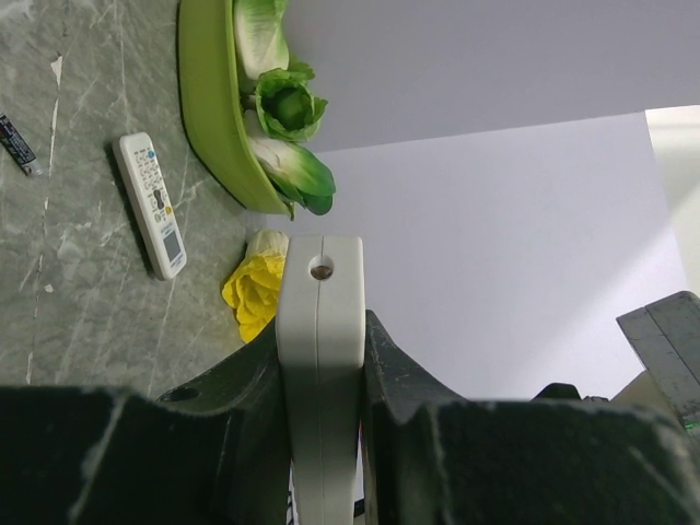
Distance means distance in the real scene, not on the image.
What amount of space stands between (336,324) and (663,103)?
3.791ft

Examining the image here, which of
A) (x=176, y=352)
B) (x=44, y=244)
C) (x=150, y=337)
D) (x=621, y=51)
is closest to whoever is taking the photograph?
(x=44, y=244)

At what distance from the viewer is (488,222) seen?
3.052ft

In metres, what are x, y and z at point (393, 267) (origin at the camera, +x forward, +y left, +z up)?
(0.914, -0.095, -0.004)

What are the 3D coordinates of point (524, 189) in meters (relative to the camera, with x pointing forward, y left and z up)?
(0.944, -0.389, 0.167)

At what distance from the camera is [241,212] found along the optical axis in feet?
2.41

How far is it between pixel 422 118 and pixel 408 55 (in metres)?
0.19

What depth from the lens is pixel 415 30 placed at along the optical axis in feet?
2.32

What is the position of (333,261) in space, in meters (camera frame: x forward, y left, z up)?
(0.107, 0.004, 0.001)

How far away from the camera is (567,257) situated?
2.970 ft

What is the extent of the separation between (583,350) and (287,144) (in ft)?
2.32

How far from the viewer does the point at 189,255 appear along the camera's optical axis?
499 millimetres

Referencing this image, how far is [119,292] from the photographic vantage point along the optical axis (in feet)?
1.15

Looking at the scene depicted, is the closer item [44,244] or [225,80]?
[44,244]

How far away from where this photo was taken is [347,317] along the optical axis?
0.319ft

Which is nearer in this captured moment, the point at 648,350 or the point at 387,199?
the point at 648,350

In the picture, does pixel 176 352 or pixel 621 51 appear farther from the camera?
pixel 621 51

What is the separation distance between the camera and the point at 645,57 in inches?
31.64

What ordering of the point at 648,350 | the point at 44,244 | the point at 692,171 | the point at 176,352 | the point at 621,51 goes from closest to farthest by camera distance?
1. the point at 648,350
2. the point at 44,244
3. the point at 176,352
4. the point at 621,51
5. the point at 692,171

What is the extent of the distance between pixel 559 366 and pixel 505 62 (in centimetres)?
59.9

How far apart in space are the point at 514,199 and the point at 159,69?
745 mm

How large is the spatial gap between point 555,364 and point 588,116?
0.56 meters

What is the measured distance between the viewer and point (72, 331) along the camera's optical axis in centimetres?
29.0
